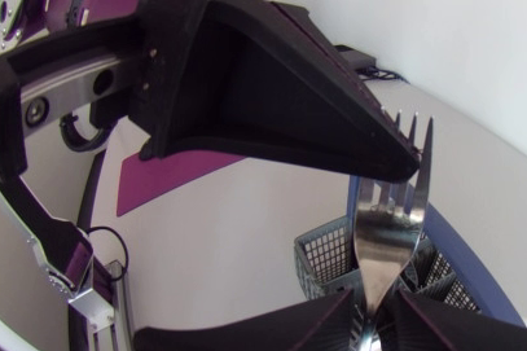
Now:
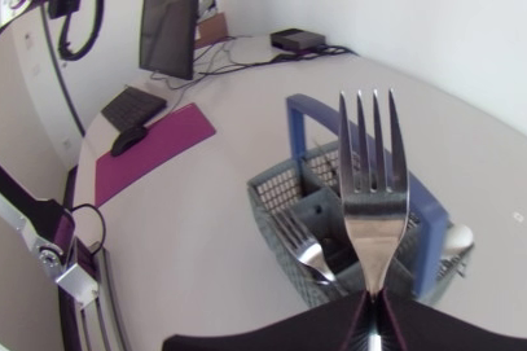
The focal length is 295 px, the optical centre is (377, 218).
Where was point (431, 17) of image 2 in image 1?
[491, 54]
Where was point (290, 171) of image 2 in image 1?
[342, 229]
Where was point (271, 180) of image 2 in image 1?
[320, 238]
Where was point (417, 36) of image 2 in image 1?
[474, 73]
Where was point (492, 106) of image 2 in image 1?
out of view
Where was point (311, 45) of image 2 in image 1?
[360, 67]
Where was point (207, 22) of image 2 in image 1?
hidden
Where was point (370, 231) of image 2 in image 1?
moved
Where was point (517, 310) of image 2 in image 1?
out of view
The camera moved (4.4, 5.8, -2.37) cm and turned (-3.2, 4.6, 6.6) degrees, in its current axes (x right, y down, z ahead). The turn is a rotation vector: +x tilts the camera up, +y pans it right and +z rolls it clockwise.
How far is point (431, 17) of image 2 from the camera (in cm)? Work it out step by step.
Match in image 1: (491, 54)
Lens distortion: too large to triangulate
Estimated depth ≈ 64.3 cm
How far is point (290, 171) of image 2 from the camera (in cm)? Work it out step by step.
Match in image 1: (342, 229)
Lens distortion: small
Corrected for the turn = (342, 229) rotated by (3.2, -4.6, -6.6) degrees = (318, 218)
Shift in y = 218 - 171 = 47 px
Pixels from centre = 218 - 218 = 0 px
Depth = (focal length * move down - pixels from centre * move ahead) / shift = (295 * 5.8 - 0 * (-2.37)) / 47 = (1711 - 0) / 47 = 1711 / 47 = 36.4 cm
